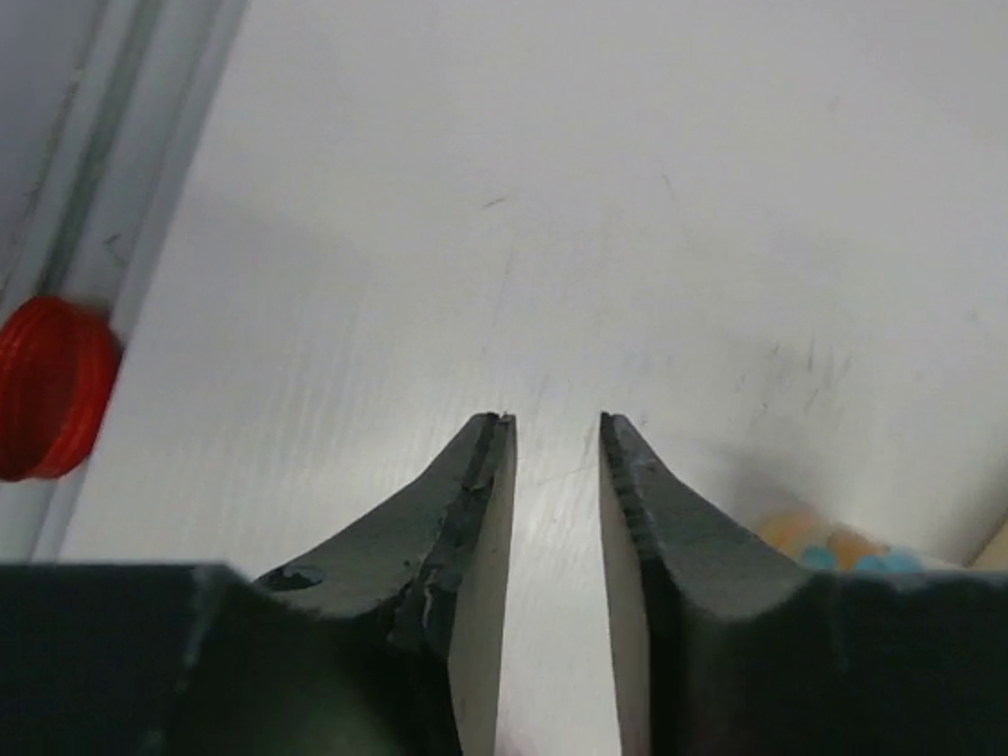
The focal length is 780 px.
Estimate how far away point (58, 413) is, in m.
0.262
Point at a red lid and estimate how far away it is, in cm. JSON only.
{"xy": [53, 360], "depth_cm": 26.3}
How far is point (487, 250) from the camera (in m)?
0.303
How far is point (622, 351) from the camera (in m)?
0.324
